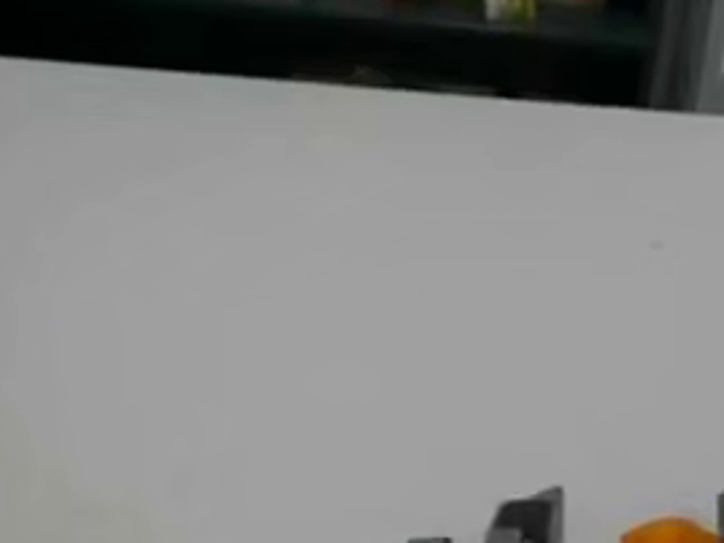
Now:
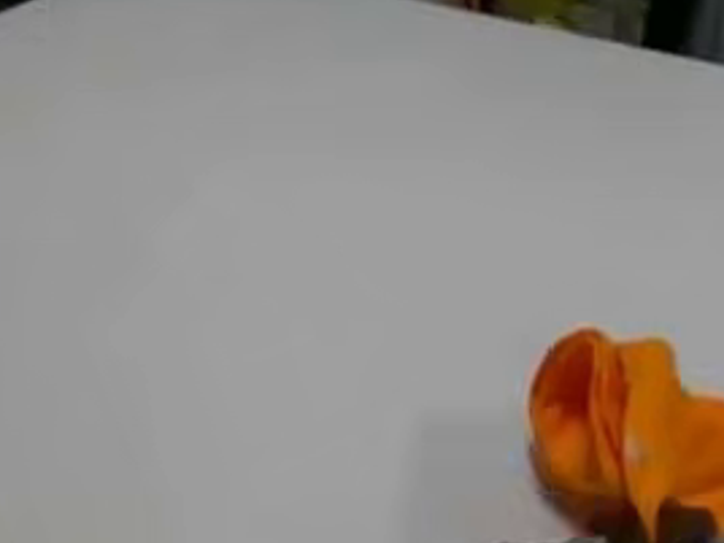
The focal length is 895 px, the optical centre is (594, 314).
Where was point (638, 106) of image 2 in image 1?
[677, 243]
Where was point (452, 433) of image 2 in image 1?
out of view
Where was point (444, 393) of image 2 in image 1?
out of view
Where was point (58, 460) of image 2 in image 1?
out of view
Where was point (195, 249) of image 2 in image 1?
out of view
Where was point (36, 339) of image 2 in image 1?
out of view
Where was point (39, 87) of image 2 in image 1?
out of view
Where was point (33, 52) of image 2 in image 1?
out of view
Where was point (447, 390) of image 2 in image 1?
out of view
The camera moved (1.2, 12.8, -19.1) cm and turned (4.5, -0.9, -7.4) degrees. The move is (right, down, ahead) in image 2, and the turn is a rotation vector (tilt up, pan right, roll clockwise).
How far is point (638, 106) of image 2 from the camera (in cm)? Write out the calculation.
Same point in image 1: (677, 243)
Lens distortion: small
Without the rotation = (677, 243) rotated by (-4.5, 0.9, 7.4) degrees = (695, 325)
Parallax in y = 325 - 106 = 219 px
Pixels from centre = 325 - 314 = 11 px
Depth = (focal length · move down - pixels from centre · move ahead) / parallax = (895 · 12.8 - 11 · (-19.1)) / 219 = (11456 - (-210.1)) / 219 = 11666.1 / 219 = 53.3 cm
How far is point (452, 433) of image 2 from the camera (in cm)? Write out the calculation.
Same point in image 1: out of view, so can't triangulate
Depth ≈ 26.5 cm
